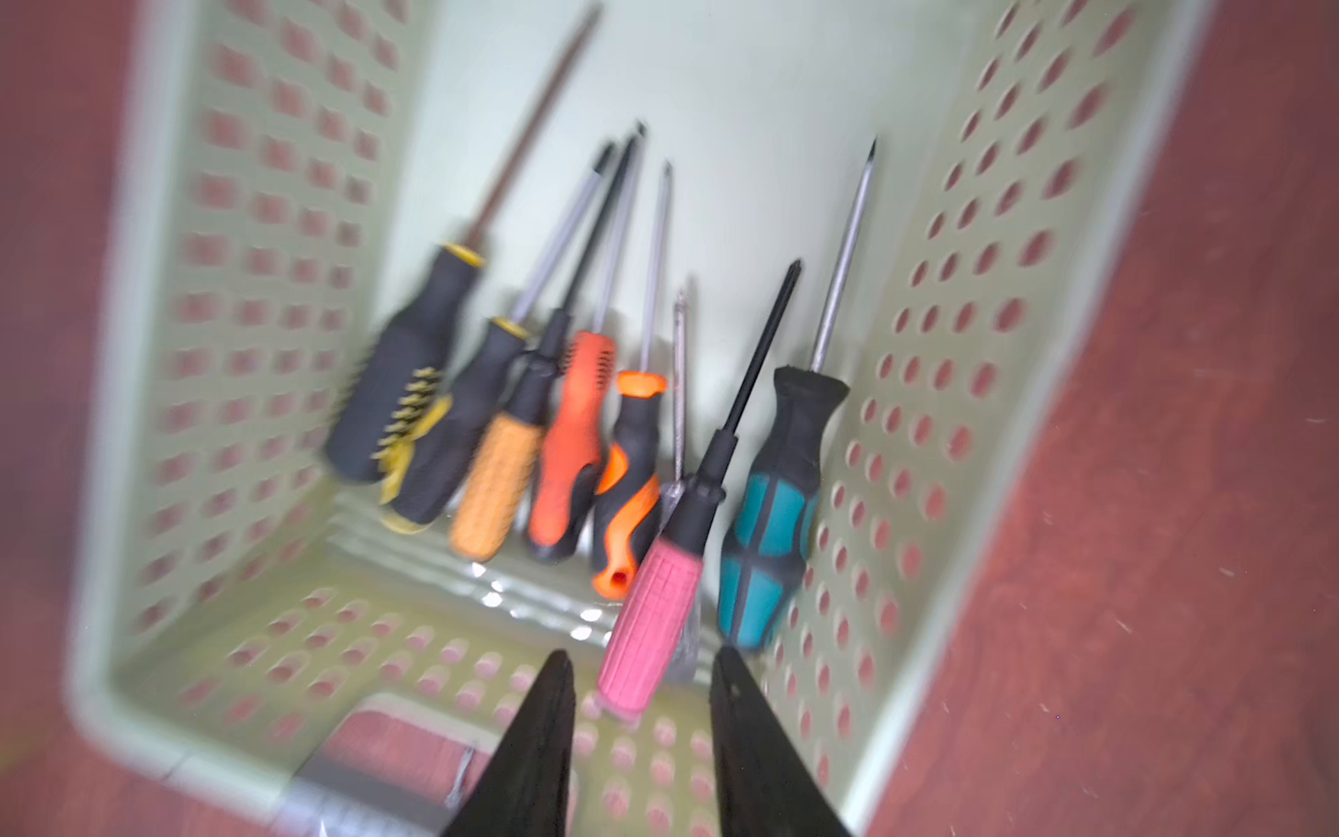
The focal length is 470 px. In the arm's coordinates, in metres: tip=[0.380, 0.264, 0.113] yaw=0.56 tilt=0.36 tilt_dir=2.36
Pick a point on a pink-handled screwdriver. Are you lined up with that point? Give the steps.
Pink-handled screwdriver: pixel (653, 629)
Spot straight below the gripper: (657, 532)
Gap right in the image ~ 0.000 m
Gap up in the image ~ -0.027 m
Image right, in the arm's axes = (cos(yaw), sin(yaw)) = (cos(0.56), sin(0.56)) = (0.847, 0.531)
Image up, in the arm's axes = (-sin(yaw), cos(yaw)) = (-0.531, 0.847)
Move = gap right * image right + gap up * image up = 0.000 * (0.847, 0.531) + (-0.027) * (-0.531, 0.847) = (0.014, -0.023) m
Target = tip + move = (0.380, 0.264) + (0.014, -0.023) = (0.394, 0.241) m
Distance to move = sqrt(0.014**2 + (-0.023)**2) = 0.027 m
Lined up (within 0.02 m)? 0.027 >= 0.02, so no
